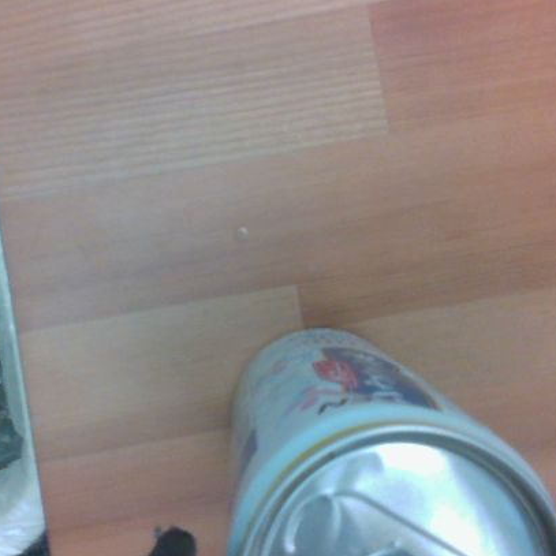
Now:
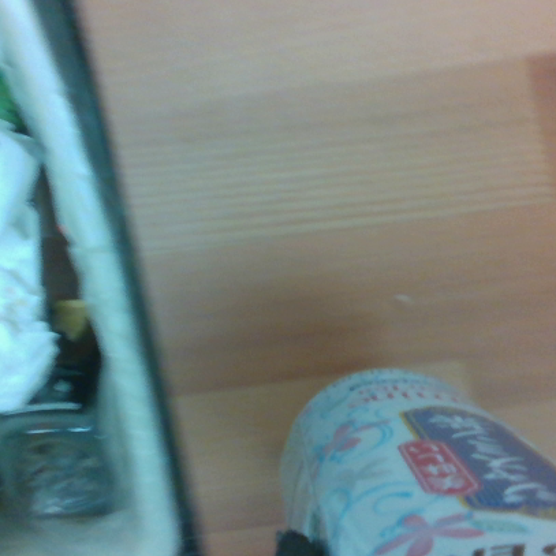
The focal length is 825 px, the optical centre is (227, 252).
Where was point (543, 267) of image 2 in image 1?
[376, 194]
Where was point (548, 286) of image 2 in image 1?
[382, 212]
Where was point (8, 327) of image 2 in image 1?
out of view
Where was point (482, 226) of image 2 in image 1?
[317, 158]
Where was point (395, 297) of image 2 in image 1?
[239, 229]
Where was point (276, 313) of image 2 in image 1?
[128, 250]
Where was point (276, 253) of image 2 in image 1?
[125, 193]
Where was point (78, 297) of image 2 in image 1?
out of view
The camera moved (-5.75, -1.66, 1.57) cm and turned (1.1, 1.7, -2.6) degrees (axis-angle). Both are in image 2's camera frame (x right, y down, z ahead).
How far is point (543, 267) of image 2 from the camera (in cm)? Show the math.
In image 1: (376, 194)
Lens distortion: small
With the camera's turn undone = (376, 194) rotated by (-1.1, -1.7, 2.6) degrees = (353, 216)
Shift in x = 353 − 543 = -190 px
Pixels from centre = 353 − 227 = 126 px
Depth = (focal length × move right − pixels from centre × move ahead) / shift = (825 × (-5.75) − 126 × 1.57) / (-190) = (-4743.75 − 197.82) / (-190) = -4941.57 / (-190) = 26.0 cm
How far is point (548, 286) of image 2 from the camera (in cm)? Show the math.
In image 1: (382, 212)
Lens distortion: small
With the camera's turn undone = (382, 212) rotated by (-1.1, -1.7, 2.6) degrees = (358, 234)
Shift in x = 358 − 548 = -190 px
Pixels from centre = 358 − 227 = 131 px
Depth = (focal length × move right − pixels from centre × move ahead) / shift = (825 × (-5.75) − 131 × 1.57) / (-190) = (-4743.75 − 205.67) / (-190) = -4949.42 / (-190) = 26.0 cm
